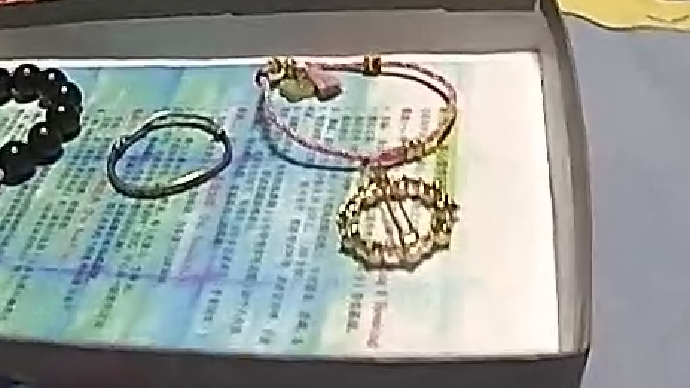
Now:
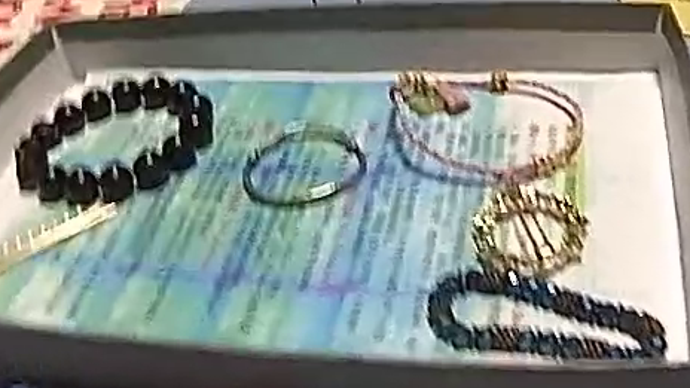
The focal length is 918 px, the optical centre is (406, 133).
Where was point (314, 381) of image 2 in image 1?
[167, 376]
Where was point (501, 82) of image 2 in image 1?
[375, 65]
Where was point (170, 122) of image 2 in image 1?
[38, 112]
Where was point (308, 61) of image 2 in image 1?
[180, 47]
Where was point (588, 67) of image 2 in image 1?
[465, 48]
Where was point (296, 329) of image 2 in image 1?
[152, 322]
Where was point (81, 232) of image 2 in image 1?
out of view
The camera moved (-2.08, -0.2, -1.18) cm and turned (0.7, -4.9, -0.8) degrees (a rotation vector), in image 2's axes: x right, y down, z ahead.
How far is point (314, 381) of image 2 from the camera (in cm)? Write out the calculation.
Match in image 1: (167, 376)
Lens distortion: too large to triangulate
Depth ≈ 24.7 cm
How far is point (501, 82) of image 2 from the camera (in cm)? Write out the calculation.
Match in image 1: (375, 65)
Lens distortion: small
Without the rotation = (375, 65) rotated by (-0.7, 4.9, 0.8) degrees = (454, 76)
Disparity in x = 454 - 501 = -47 px
Pixels from centre = 454 - 406 = 48 px
Depth = (focal length · move right - pixels from centre · move ahead) / disparity = (918 · (-2.08) - 48 · (-1.18)) / (-47) = (-1909.44 - (-56.64)) / (-47) = -1852.8 / (-47) = 39.4 cm
